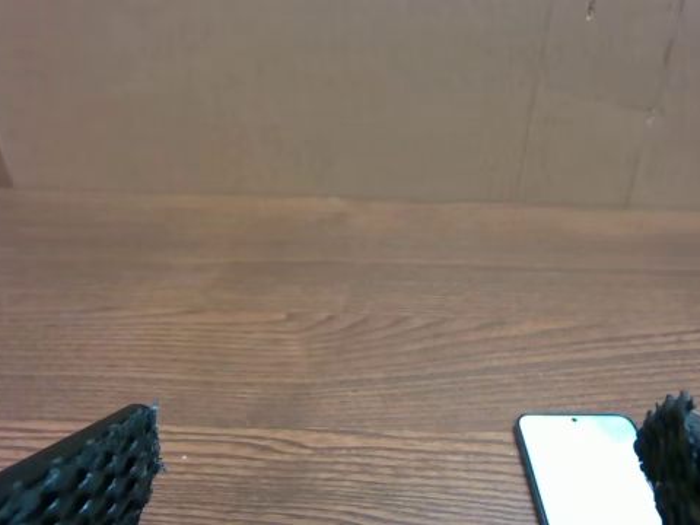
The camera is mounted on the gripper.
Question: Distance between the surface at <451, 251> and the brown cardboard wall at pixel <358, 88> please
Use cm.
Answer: 22.7 cm

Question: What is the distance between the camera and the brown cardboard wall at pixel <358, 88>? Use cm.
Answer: 55.9 cm

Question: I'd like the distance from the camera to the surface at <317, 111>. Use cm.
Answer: 57.6 cm

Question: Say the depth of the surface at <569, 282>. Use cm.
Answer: 43.6 cm

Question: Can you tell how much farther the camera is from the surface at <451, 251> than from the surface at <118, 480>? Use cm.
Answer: 40.4 cm

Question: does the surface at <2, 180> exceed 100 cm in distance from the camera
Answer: no

